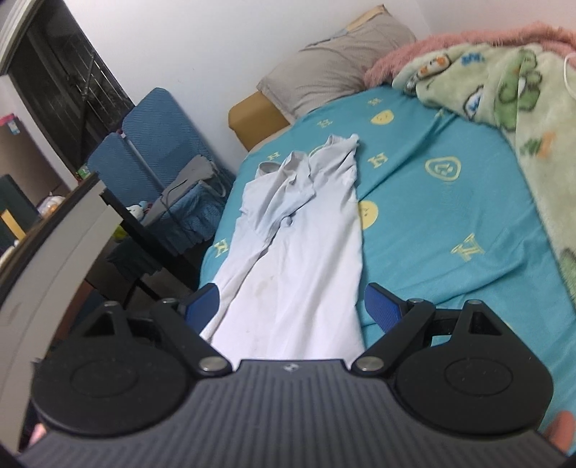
Give a pixel on the pale white-blue shirt, and its distance along the optical axis in inches.
=> (299, 245), 17.0 in
Is a teal bed sheet in the frame? Return a boolean.
=> True
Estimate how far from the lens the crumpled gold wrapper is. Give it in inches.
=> I can't spot any crumpled gold wrapper.
what is distance of the grey pillow to the camera
Give it in inches.
=> ~34.9 in
